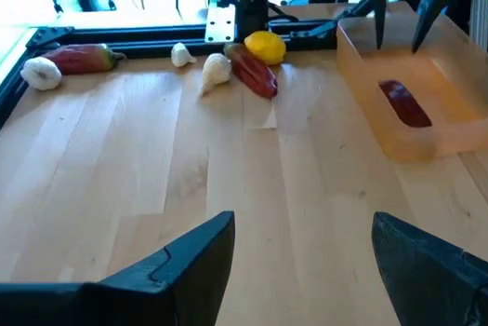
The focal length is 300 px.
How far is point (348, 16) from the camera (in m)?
0.500
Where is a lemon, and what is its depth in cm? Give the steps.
Pixel: (263, 42)
Edges: (253, 33), (282, 61)
Apparent span = sqrt((282 - 253)^2 + (61 - 33)^2) = 40 px
Actual span ≈ 6.3 cm
Distance from the camera = focal length * actual span / apparent span = 300 * 6.3 / 40 = 47.2 cm
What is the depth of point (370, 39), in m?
0.516
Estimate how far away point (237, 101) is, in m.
0.452
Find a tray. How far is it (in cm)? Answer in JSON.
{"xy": [478, 105], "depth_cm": 44.8}
